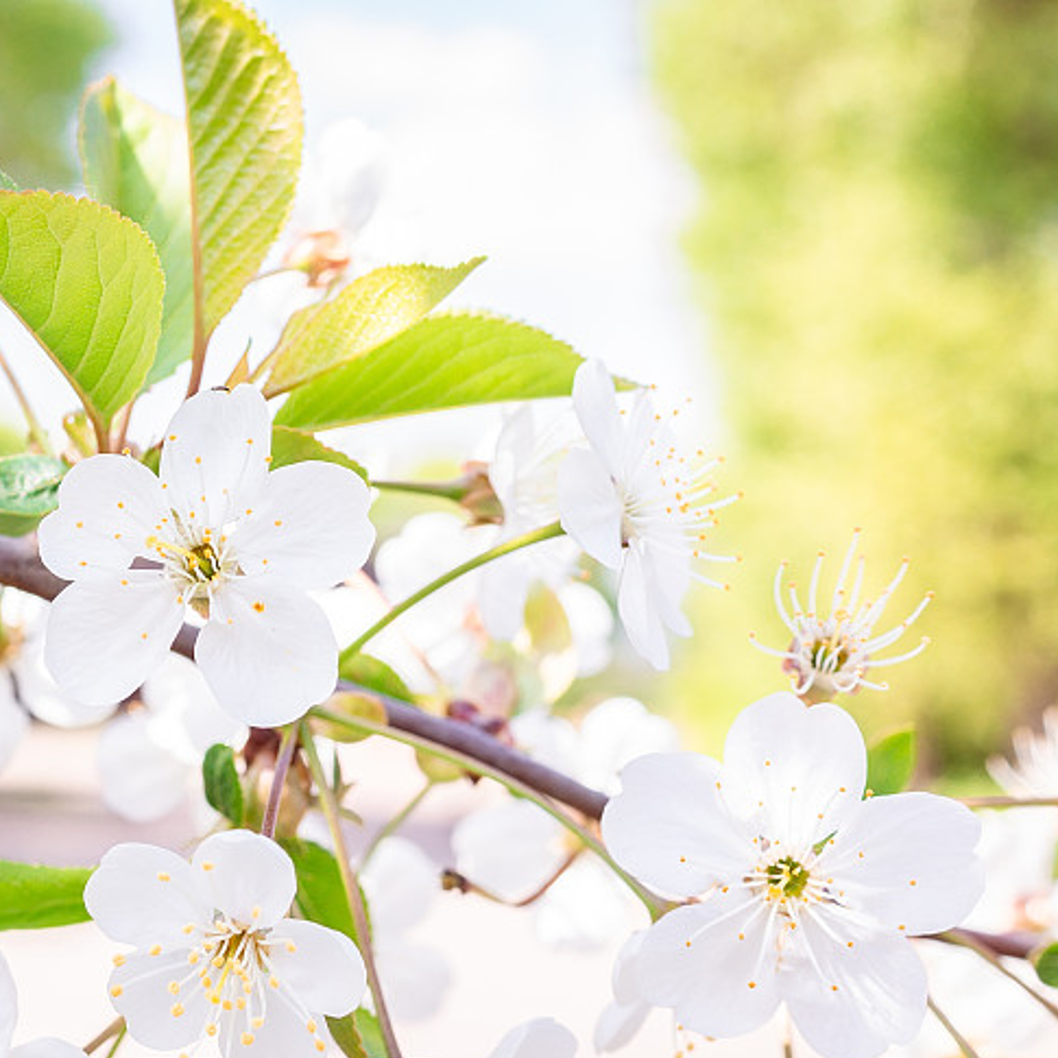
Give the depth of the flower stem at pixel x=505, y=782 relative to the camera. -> 191mm
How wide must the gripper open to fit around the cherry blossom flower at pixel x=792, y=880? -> 30mm
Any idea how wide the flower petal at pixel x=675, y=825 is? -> 12mm
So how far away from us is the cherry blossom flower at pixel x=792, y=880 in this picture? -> 190mm
